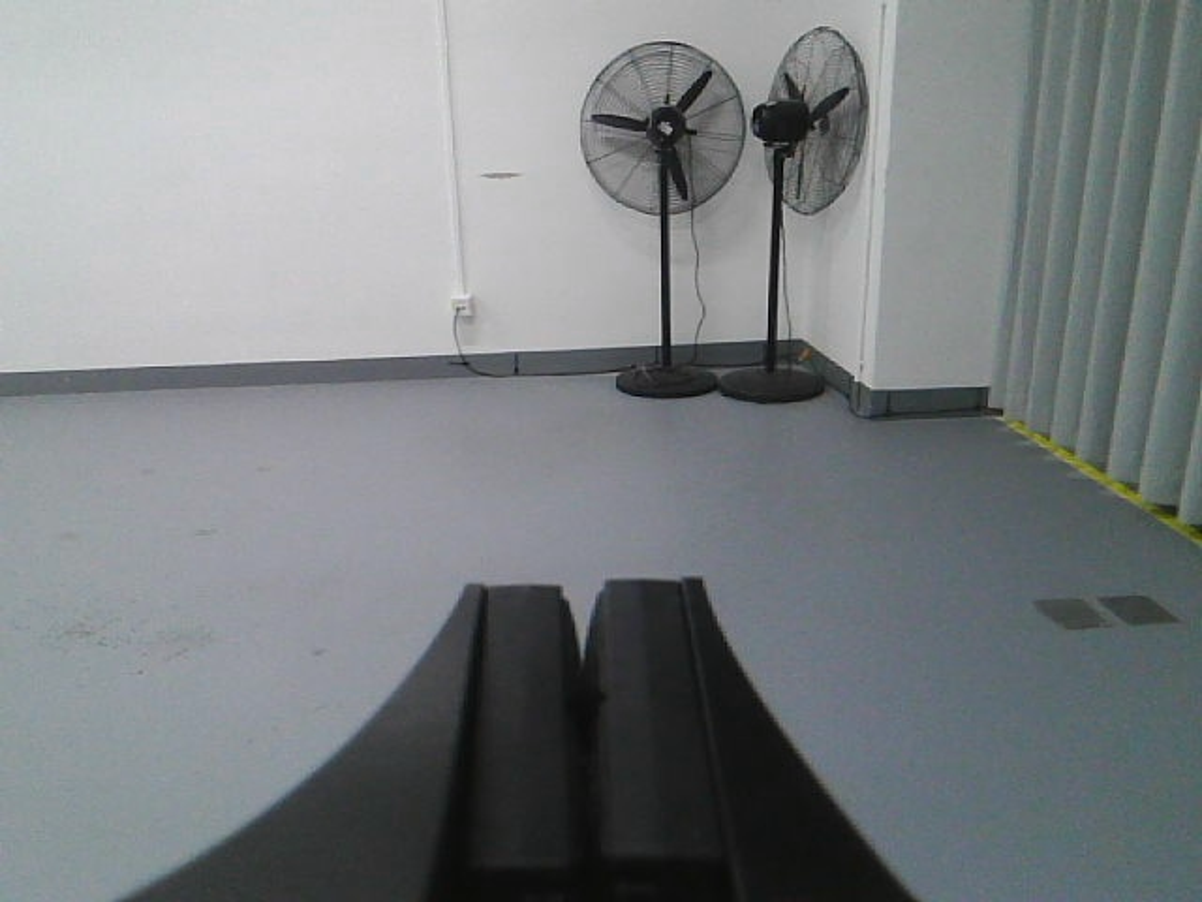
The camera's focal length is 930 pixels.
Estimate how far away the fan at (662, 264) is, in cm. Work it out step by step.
True size ≈ 134.8 cm
Opposite edges: (662, 42), (662, 397)
Apparent size = 397 - 42 = 355 px
Depth = focal length × true size / apparent size = 930 × 134.8 / 355 = 353.1 cm
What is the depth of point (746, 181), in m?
3.69
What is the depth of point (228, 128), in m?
3.61
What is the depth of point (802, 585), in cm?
211.2
